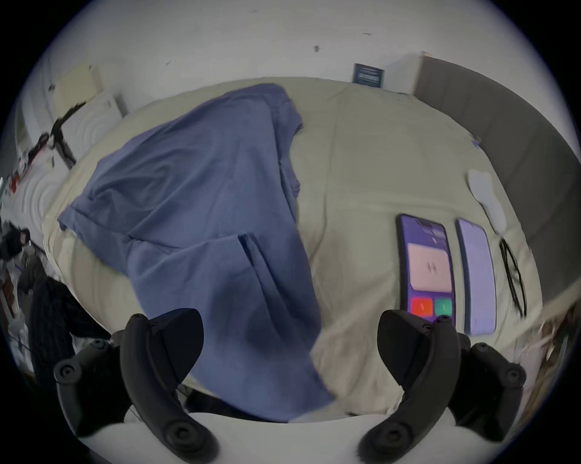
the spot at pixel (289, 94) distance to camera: 0.356 m.
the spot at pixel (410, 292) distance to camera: 0.122 m.
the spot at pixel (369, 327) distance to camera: 0.115 m.
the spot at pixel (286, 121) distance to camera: 0.264 m.
